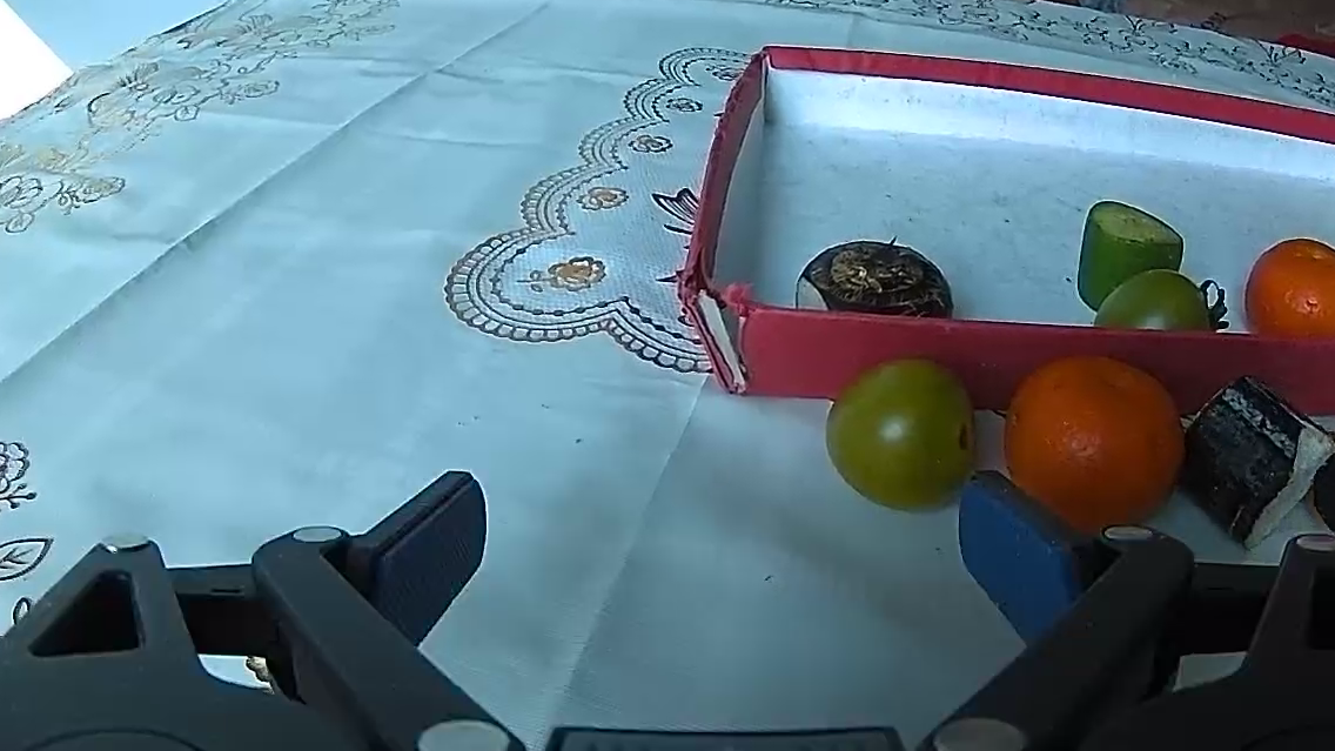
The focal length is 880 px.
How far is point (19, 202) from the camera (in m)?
0.310
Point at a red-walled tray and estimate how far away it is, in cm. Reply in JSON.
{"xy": [984, 162], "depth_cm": 35.6}
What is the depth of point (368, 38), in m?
0.499
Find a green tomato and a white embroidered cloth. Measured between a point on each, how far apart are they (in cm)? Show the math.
Green tomato: pixel (899, 433), depth ≈ 18.4 cm
White embroidered cloth: pixel (357, 236), depth ≈ 29.2 cm
Gap in the image plane ≈ 17.3 cm
Depth gap = 29.2 - 18.4 = 10.8 cm
Total distance = √(gap in the image plane² + depth gap²) = √(17.3² + 10.8²) = 20.4 cm
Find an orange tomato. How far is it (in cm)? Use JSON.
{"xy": [1305, 289], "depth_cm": 22.9}
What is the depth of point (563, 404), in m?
0.222
